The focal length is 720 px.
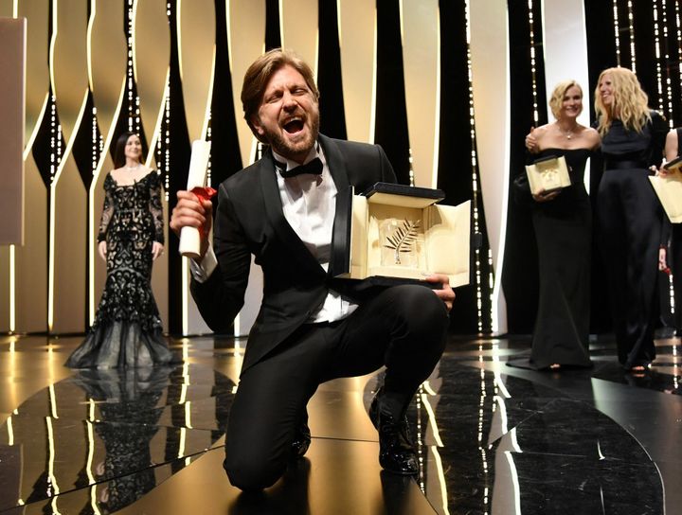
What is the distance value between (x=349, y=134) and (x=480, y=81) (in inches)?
46.3

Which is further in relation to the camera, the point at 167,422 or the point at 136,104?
the point at 136,104

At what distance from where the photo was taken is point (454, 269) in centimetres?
179

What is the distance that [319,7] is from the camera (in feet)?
21.5

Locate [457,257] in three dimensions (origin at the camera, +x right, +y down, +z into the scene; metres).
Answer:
(0.29, 0.00, 1.78)

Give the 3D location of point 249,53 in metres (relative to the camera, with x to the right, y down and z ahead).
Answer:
(-0.84, -1.88, 6.62)

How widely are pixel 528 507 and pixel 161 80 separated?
606 cm

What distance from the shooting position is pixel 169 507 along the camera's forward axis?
1571mm

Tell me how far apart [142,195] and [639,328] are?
310cm

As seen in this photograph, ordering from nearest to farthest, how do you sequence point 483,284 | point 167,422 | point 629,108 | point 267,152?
point 267,152 → point 167,422 → point 629,108 → point 483,284

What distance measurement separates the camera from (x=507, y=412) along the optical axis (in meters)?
2.64

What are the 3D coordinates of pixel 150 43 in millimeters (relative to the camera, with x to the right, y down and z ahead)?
(-1803, -2027, 6801)

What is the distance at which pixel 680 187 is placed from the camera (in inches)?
132

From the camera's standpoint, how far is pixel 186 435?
7.72 feet

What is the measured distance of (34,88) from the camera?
7.07 meters

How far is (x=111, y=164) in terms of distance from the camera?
6.91 metres

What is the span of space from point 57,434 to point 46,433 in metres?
0.04

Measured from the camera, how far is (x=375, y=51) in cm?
631

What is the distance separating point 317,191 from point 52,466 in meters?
1.04

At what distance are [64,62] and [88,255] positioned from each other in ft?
6.22

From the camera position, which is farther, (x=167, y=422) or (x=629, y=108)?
(x=629, y=108)

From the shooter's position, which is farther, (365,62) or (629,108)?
(365,62)

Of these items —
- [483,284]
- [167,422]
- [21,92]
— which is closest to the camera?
[21,92]
